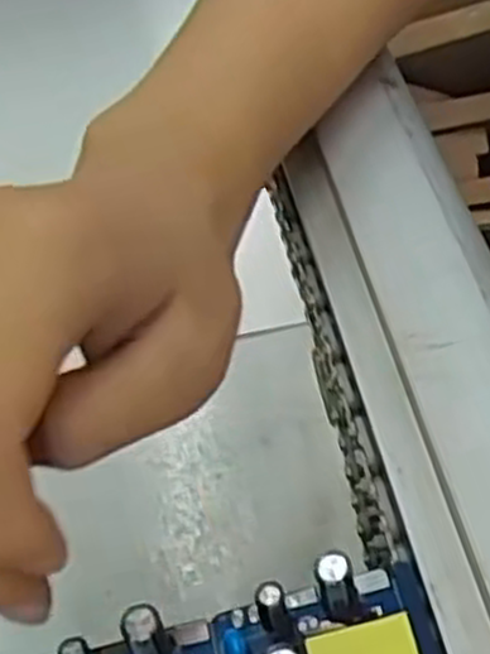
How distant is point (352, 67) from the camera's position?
306 millimetres

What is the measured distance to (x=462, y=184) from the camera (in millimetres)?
962

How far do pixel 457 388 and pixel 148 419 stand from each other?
0.083 m

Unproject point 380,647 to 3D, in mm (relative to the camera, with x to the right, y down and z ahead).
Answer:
(28, 65, 196)

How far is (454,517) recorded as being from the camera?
0.731 feet

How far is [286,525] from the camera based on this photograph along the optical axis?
0.353 m

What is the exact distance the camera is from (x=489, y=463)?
8.74 inches

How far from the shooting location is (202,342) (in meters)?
0.201

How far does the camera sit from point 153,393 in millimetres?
193

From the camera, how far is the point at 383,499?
23.7 centimetres

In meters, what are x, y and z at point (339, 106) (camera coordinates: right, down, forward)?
(0.030, -0.069, 0.299)

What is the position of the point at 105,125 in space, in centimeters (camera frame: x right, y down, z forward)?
(-3.6, -5.3, 25.7)

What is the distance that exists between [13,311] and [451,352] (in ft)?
0.389

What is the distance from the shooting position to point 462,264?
0.860 feet
